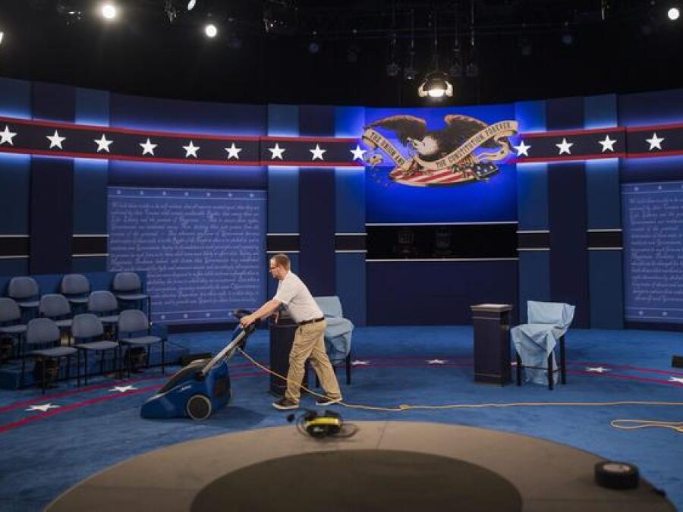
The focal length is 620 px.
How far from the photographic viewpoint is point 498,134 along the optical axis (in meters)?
13.0

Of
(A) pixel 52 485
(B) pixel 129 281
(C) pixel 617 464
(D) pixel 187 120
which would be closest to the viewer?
(C) pixel 617 464

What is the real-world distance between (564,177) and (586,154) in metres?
0.62

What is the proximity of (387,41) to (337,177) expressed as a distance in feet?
10.7

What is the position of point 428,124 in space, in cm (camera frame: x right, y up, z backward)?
(187, 282, -1328)

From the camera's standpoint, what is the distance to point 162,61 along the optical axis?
1282 centimetres

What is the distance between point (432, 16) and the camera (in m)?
11.7

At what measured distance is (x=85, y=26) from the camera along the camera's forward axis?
12014 millimetres

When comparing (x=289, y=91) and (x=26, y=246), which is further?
(x=289, y=91)

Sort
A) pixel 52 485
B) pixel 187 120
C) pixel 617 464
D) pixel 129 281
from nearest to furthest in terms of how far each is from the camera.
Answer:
pixel 617 464
pixel 52 485
pixel 129 281
pixel 187 120

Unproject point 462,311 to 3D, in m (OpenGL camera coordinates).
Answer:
(2.60, -1.19, -13.25)

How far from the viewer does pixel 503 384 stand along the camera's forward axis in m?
7.67

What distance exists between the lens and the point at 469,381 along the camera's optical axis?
792 cm

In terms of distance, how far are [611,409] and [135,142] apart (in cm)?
954

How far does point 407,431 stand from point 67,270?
10.0 m

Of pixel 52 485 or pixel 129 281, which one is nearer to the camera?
pixel 52 485

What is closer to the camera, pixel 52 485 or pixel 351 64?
pixel 52 485

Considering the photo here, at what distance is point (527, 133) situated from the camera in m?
12.8

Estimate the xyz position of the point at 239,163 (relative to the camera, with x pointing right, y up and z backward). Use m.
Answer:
(-2.10, 1.90, -12.73)

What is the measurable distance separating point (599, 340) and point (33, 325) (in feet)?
30.0

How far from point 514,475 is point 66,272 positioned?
10.7 m

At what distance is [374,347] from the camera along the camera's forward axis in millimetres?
10816

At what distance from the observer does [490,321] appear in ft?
25.2
